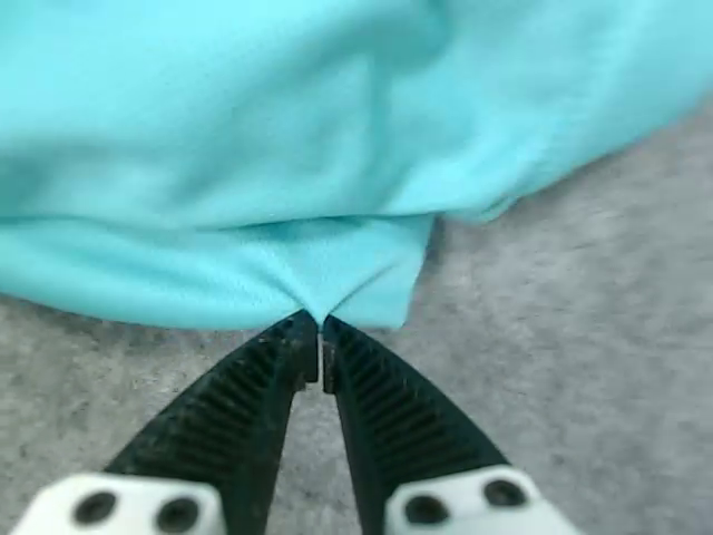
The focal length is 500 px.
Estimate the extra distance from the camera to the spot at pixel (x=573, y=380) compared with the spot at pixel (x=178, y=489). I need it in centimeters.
The spot at pixel (x=573, y=380) is farther from the camera than the spot at pixel (x=178, y=489) by 9.6 cm.
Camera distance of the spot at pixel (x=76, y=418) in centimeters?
The scene depth at the spot at pixel (x=76, y=418) is 17.0 cm.
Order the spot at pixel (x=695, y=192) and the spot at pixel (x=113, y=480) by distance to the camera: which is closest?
Between the spot at pixel (x=113, y=480) and the spot at pixel (x=695, y=192), the nearer to the camera turns out to be the spot at pixel (x=113, y=480).
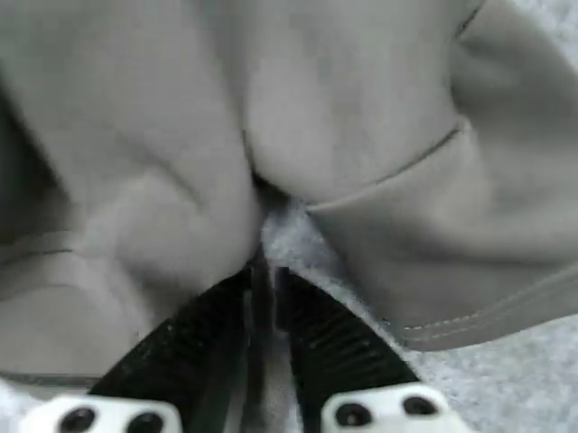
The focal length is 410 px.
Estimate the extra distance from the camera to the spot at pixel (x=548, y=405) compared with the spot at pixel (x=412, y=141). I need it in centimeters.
The spot at pixel (x=548, y=405) is farther from the camera than the spot at pixel (x=412, y=141) by 3.3 cm.
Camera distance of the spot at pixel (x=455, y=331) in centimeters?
The scene depth at the spot at pixel (x=455, y=331) is 12.4 cm.
